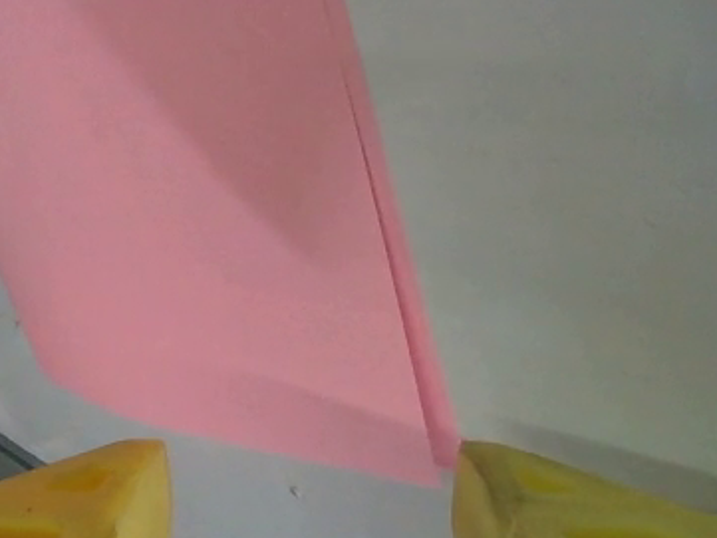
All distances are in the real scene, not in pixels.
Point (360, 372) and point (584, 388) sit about 0.035 m from each other.
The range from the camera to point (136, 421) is 0.179 m.
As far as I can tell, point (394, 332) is 0.106 m from the camera.
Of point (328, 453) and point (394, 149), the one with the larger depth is point (328, 453).
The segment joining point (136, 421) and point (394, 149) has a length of 0.117 m.
